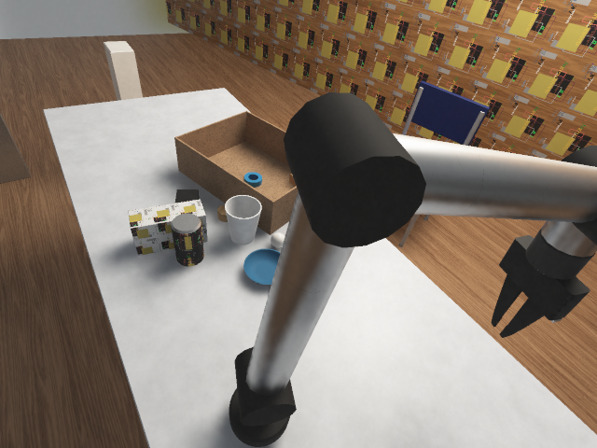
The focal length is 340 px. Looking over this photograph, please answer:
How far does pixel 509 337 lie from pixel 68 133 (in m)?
2.221

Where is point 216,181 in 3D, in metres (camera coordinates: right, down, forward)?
(-0.236, -0.123, 0.979)

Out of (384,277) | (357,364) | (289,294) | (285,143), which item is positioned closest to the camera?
(285,143)

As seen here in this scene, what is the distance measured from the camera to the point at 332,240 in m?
0.246

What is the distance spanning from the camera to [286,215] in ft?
3.133

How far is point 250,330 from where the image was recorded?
2.379 feet

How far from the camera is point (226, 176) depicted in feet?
3.073

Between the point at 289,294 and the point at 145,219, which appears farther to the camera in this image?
the point at 145,219

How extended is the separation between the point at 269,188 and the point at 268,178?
0.050m

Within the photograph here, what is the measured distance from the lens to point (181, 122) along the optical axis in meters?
1.311

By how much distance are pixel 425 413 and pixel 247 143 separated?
1003mm

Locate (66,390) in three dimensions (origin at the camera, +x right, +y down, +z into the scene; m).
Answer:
(-0.922, 0.663, 1.347)

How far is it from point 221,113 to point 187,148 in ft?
1.575

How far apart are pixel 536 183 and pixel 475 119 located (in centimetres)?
188.7

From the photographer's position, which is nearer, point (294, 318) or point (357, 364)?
point (294, 318)

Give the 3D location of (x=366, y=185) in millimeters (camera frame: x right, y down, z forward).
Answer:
(43, -25, 215)

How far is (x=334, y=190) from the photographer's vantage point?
213 mm

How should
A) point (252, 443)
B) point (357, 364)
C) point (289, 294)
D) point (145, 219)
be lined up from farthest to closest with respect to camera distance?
1. point (145, 219)
2. point (357, 364)
3. point (252, 443)
4. point (289, 294)

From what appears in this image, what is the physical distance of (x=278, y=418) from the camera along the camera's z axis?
51.4 centimetres

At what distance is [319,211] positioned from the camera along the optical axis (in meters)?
0.222

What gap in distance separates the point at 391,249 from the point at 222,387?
1.873 feet

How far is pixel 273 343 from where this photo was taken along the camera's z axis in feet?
1.267
